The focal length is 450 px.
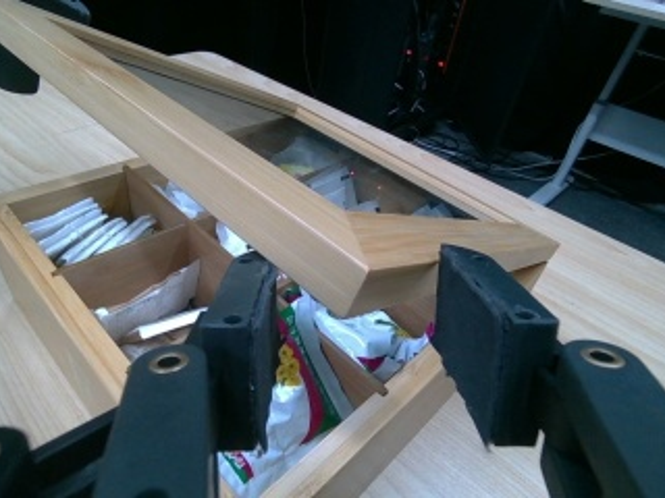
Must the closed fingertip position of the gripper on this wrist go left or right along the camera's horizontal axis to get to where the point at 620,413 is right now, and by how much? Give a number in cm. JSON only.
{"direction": "right", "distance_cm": 2.9}

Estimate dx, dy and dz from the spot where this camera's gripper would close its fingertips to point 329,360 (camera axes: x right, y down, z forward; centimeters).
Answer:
(-0.7, 4.2, 8.6)

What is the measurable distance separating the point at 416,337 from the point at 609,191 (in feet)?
6.71

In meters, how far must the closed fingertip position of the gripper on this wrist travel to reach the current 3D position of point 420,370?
0.10

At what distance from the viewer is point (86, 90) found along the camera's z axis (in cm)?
14.6

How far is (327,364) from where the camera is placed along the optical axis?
199mm

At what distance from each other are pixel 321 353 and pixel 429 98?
2.04m

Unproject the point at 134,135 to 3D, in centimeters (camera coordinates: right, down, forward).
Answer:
(-5.9, -3.4, 13.2)

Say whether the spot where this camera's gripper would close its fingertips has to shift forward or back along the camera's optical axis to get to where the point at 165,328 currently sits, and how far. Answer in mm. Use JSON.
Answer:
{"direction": "forward", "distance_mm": 98}

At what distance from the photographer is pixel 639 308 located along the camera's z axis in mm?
369

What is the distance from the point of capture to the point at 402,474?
23.4 cm

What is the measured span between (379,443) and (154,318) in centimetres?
13.6

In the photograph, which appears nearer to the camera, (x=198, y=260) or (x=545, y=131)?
(x=198, y=260)

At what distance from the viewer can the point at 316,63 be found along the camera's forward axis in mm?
1668

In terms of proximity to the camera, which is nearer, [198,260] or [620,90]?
[198,260]

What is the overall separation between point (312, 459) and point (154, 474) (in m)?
0.12

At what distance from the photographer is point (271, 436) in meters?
0.18

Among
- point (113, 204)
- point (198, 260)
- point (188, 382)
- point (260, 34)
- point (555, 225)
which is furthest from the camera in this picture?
point (260, 34)

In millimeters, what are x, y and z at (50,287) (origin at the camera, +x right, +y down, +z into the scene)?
(-125, 17, 197)

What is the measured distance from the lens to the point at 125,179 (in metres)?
0.28

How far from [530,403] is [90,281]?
210mm

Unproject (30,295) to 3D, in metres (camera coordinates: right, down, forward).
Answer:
(-0.149, 0.023, 0.217)

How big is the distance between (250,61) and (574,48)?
3.893ft

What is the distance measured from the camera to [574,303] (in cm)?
36.0

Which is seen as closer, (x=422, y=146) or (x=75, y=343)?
(x=75, y=343)

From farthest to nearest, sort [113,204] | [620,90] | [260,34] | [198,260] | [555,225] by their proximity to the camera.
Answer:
[620,90]
[260,34]
[555,225]
[113,204]
[198,260]

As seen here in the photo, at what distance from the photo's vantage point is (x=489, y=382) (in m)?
0.07
